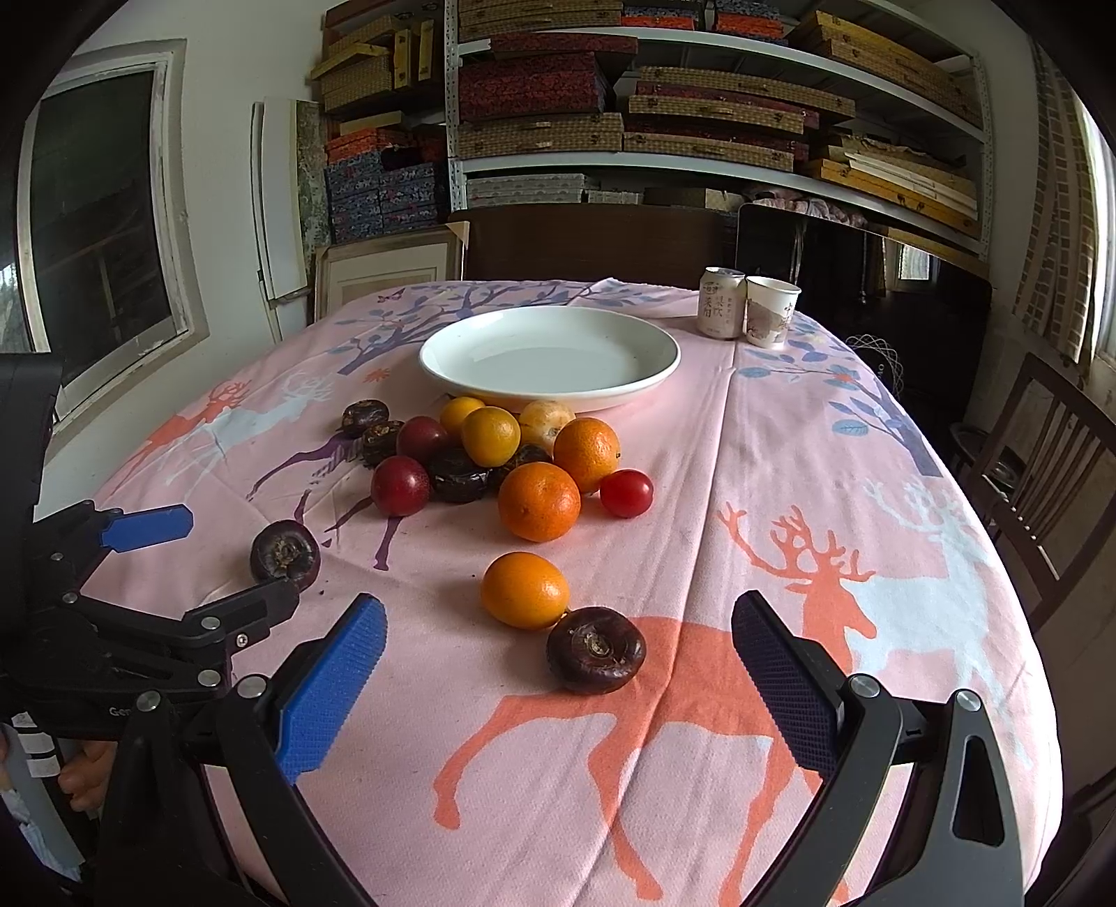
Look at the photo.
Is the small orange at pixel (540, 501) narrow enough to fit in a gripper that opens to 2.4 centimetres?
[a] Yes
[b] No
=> b
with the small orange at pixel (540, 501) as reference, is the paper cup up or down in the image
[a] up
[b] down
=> a
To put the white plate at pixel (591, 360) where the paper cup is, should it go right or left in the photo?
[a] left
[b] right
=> b
